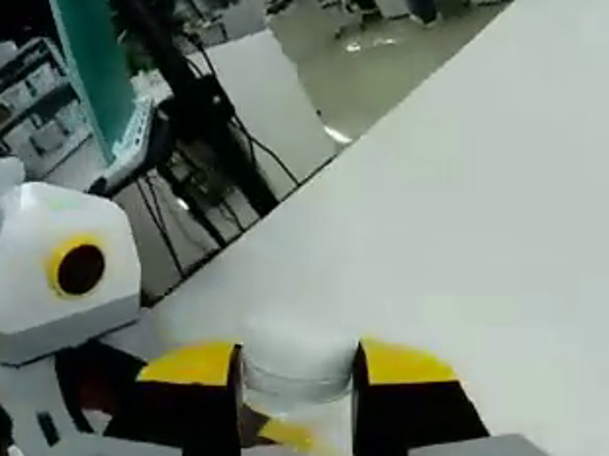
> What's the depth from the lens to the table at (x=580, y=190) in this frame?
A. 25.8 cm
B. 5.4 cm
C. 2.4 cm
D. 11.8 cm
A
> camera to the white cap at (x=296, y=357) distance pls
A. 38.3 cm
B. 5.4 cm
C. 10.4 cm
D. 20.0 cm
C
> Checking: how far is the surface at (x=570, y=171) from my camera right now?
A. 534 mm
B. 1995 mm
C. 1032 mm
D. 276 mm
D
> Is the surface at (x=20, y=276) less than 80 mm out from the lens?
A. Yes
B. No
B
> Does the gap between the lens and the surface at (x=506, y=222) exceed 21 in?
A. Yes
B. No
B
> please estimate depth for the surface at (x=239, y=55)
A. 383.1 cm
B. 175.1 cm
B
